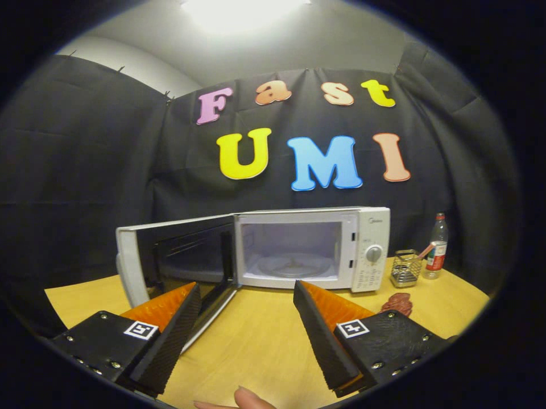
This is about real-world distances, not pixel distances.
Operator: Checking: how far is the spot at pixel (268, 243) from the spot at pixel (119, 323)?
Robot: Approximately 61 cm.
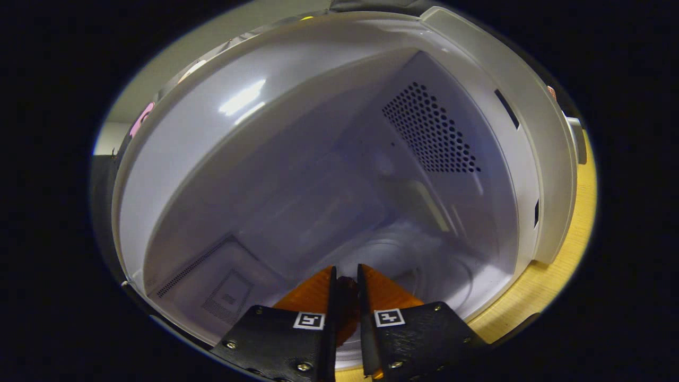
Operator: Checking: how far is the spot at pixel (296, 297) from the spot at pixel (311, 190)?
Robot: Approximately 17 cm.
